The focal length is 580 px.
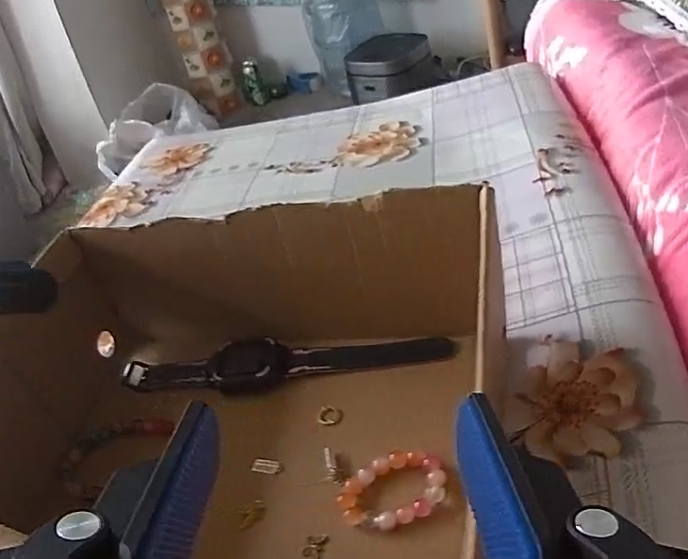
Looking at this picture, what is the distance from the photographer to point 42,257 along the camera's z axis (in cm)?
35.9

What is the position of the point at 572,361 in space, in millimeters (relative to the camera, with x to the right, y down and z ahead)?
(133, 48, 316)

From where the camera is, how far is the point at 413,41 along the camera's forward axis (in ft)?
5.635

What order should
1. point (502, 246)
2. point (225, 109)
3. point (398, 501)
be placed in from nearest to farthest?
point (398, 501), point (502, 246), point (225, 109)

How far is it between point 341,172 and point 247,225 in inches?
9.98

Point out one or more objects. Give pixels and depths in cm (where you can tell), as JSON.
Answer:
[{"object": "gold ring", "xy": [329, 414]}, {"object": "open cardboard box", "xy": [484, 304]}, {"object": "darker bead bracelet", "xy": [106, 435]}, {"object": "black watch", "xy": [269, 360], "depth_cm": 37.0}, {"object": "pink bead bracelet", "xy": [393, 489]}]

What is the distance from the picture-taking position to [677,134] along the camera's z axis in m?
0.429

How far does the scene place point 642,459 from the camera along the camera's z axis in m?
0.249

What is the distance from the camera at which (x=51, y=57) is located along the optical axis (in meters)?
1.638

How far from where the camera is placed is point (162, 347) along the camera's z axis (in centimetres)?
42.6

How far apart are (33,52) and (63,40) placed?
14.0 centimetres

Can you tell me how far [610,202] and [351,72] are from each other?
4.725 ft

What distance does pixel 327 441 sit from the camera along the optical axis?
0.328 meters

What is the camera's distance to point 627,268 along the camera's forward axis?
35.7 centimetres

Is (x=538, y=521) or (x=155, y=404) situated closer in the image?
(x=538, y=521)

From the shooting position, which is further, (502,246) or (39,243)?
(39,243)

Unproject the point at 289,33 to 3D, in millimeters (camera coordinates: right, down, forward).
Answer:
(-204, -929, 2047)

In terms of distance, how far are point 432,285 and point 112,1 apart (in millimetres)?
1973
